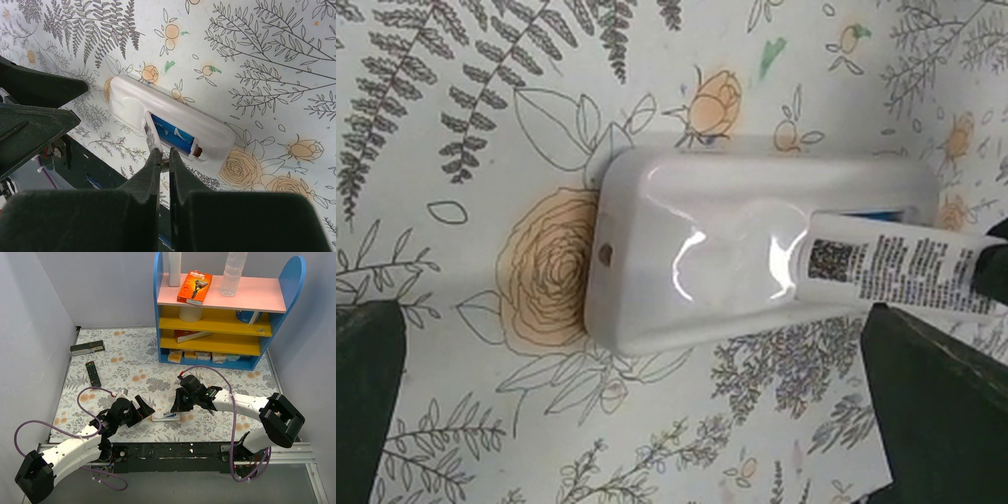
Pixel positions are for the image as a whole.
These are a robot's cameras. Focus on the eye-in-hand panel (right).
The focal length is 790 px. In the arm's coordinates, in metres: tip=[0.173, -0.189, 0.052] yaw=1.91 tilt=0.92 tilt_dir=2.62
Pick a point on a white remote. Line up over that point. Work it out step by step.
White remote: pixel (698, 267)
Spot straight below the gripper: (521, 273)
Gap right in the picture ≈ 0.033 m
Gap up in the picture ≈ -0.001 m
Picture right, in the arm's axes = (cos(yaw), sin(yaw)) = (cos(1.91), sin(1.91)) = (-0.333, 0.943)
Picture up, in the arm's axes = (-sin(yaw), cos(yaw)) = (-0.943, -0.333)
Move = gap right * picture right + gap up * picture up = 0.033 * (-0.333, 0.943) + (-0.001) * (-0.943, -0.333) = (-0.010, 0.031) m
Target = tip + move = (0.173, -0.189) + (-0.010, 0.031) = (0.163, -0.158) m
Distance to move = sqrt((-0.010)^2 + 0.031^2) = 0.033 m
Lined up to begin with (within 0.02 m)? 0.033 >= 0.02, so no
